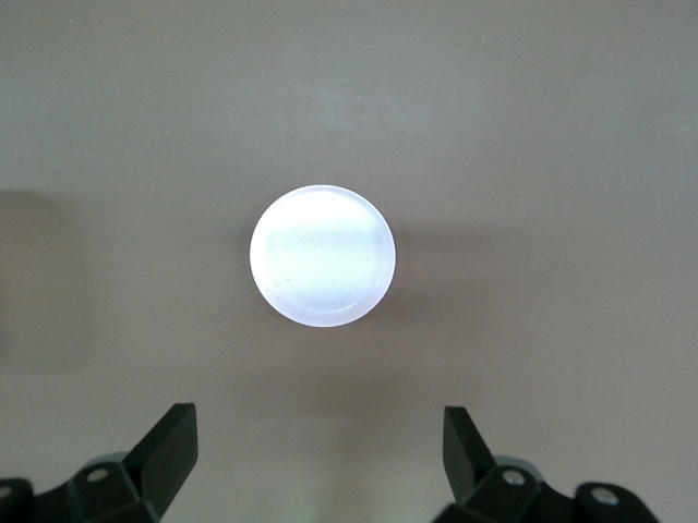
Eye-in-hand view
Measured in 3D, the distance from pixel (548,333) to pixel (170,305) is 51 cm.
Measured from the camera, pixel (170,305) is 57 cm away.
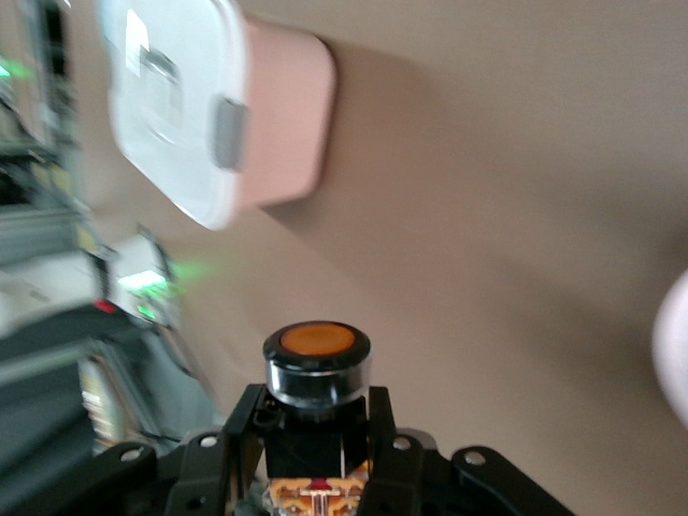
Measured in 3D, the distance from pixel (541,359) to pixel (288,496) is 30 cm.
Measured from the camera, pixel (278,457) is 13 cm away.
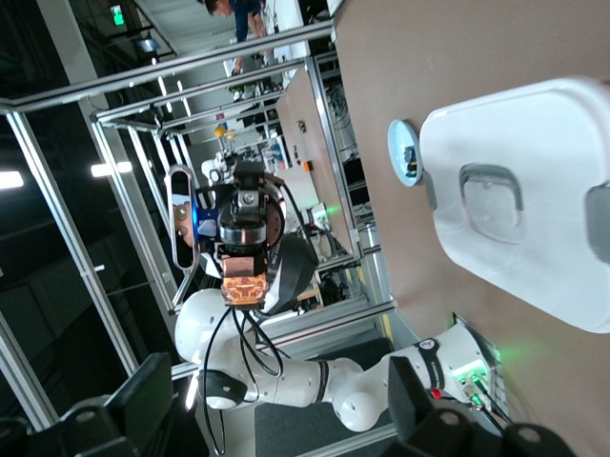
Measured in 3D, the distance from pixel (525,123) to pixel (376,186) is 106 cm.
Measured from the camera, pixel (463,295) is 93 cm away.
